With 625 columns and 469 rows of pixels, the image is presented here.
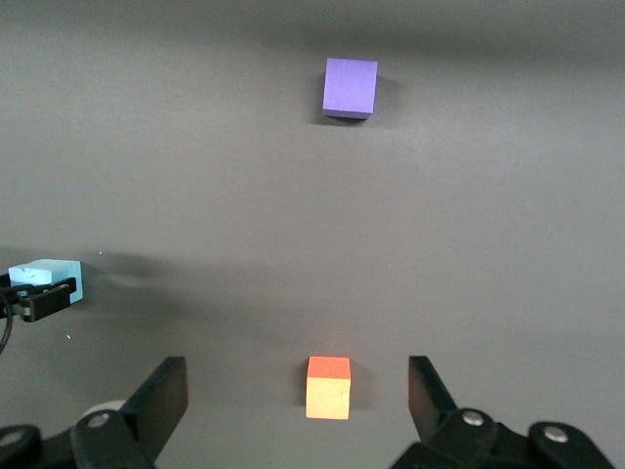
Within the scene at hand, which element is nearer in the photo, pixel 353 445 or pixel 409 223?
pixel 409 223

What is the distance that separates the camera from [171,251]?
1.836 ft

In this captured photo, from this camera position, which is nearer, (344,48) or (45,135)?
(344,48)

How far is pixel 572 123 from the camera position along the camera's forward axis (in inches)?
19.87

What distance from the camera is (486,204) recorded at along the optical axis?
528 mm

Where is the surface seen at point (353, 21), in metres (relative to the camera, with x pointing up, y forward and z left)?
(0.284, 0.495, -0.050)

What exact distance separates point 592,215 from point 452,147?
0.220 m

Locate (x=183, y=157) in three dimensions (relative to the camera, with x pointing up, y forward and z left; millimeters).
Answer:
(111, 535, 187)

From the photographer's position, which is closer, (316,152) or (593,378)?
(316,152)

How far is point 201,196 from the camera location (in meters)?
0.544

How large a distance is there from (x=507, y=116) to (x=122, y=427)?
0.553m

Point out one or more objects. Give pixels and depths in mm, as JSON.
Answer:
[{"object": "orange block", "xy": [328, 387], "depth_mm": 521}]

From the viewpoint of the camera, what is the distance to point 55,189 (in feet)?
1.809

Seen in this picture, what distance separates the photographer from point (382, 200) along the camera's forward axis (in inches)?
21.01

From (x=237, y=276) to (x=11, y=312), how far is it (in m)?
0.279

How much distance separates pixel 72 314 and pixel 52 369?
106 millimetres

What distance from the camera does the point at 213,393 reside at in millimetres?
597

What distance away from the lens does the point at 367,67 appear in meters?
0.449
